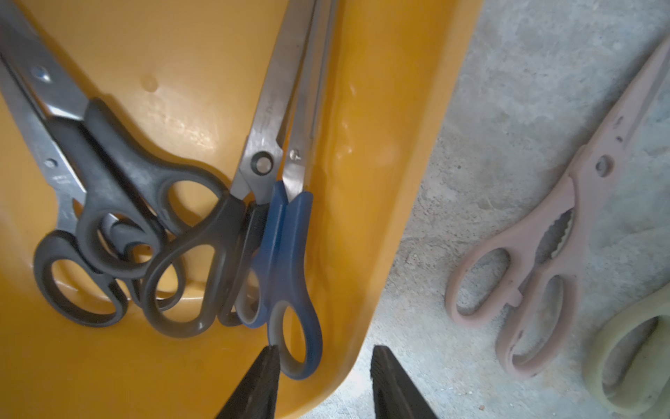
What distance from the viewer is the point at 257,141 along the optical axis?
100 millimetres

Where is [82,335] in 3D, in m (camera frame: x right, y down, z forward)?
(-0.127, 0.057, 0.122)

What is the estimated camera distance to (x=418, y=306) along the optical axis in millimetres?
152

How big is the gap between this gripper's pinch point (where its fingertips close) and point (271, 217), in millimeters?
57

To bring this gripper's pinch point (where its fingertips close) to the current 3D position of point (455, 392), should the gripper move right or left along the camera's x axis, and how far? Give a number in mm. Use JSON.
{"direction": "right", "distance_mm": 84}

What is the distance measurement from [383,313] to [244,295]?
0.088m

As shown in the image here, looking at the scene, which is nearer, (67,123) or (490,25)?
(67,123)

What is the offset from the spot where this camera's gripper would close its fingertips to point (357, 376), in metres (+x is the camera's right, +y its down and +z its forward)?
(0.020, 0.046, 0.060)

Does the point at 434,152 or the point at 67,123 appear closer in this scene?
the point at 67,123

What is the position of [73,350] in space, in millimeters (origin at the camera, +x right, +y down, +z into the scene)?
(-125, 60, 115)

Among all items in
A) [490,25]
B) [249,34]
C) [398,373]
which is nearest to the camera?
[398,373]

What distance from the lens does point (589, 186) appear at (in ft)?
0.441

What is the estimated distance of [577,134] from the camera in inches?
5.62

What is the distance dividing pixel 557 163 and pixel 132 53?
0.228 metres

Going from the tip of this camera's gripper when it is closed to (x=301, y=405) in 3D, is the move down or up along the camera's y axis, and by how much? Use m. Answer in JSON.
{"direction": "down", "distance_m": 0.022}

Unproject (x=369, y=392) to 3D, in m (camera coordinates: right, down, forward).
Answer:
(0.028, 0.107, 0.155)

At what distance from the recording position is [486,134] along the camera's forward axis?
0.144 metres

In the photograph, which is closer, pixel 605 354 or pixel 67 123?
pixel 67 123

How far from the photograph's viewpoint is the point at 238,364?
12.2cm

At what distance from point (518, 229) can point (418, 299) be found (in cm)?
7.0

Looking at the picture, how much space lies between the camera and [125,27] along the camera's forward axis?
9.2cm

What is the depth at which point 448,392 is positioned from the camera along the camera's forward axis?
0.506 ft

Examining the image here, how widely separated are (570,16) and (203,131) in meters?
0.215

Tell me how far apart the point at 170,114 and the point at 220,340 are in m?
0.109

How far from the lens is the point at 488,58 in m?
0.141

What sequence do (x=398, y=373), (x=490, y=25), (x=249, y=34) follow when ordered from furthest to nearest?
(x=490, y=25)
(x=249, y=34)
(x=398, y=373)
